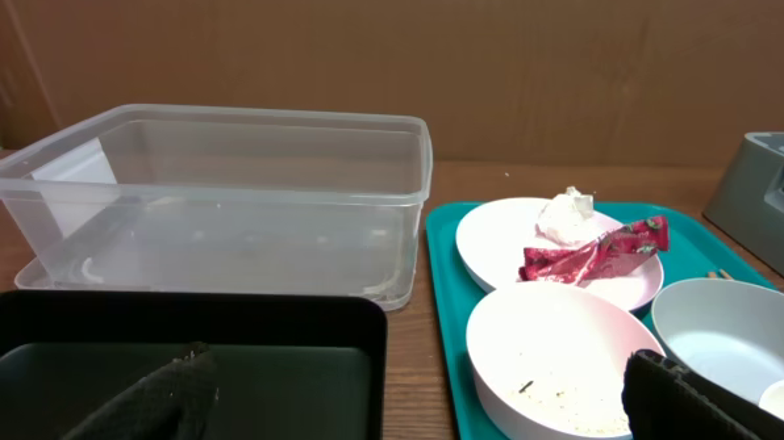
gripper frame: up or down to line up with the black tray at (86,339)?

down

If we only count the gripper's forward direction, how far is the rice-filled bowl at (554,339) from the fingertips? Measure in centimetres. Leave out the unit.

16.4

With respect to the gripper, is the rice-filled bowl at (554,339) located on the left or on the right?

right

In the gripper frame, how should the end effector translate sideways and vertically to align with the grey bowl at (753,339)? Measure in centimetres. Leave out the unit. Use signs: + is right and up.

(24.4, -14.7)

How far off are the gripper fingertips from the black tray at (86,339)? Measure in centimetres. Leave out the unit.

31.4

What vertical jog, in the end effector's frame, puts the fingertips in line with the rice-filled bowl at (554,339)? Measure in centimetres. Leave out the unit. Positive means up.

-14.1

